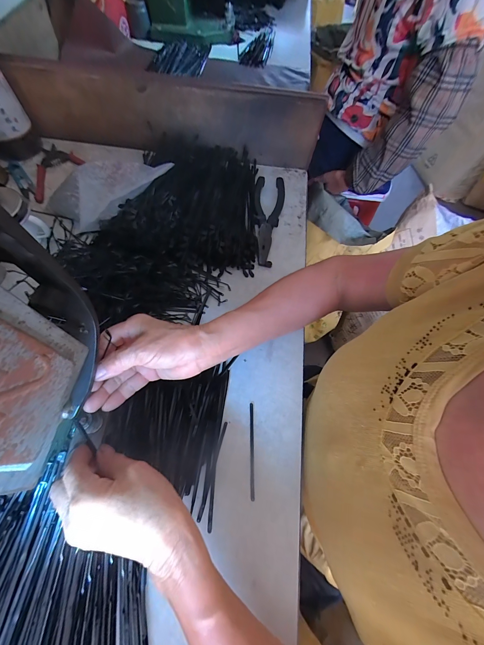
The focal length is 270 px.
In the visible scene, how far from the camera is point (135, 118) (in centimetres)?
45.4

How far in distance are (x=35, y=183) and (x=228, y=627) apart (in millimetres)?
628

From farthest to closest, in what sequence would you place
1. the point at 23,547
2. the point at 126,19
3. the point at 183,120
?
the point at 126,19 → the point at 183,120 → the point at 23,547

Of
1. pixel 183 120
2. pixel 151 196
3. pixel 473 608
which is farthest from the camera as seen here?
pixel 183 120

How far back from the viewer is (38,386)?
0.146m

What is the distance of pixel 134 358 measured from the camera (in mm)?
245

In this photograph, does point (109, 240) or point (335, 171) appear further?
point (335, 171)

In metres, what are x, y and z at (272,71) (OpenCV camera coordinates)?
(0.073, -0.614, 0.651)

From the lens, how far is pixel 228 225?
1.383 ft

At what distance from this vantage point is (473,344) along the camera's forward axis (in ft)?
0.560

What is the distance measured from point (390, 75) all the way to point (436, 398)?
78.0cm

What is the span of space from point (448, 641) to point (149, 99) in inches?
25.74

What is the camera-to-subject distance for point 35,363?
142 millimetres

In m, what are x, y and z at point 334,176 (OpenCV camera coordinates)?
(0.259, -0.411, 0.748)

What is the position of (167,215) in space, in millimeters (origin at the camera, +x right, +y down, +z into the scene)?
(-104, -151, 374)

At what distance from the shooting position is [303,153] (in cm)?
47.6

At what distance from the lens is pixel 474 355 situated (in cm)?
16.7

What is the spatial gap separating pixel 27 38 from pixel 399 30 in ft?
2.416

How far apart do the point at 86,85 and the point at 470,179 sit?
1.783 metres

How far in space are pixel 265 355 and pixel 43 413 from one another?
0.249 m

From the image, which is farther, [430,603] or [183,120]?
[183,120]

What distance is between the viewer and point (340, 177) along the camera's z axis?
2.459 feet

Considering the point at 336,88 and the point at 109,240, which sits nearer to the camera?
the point at 109,240
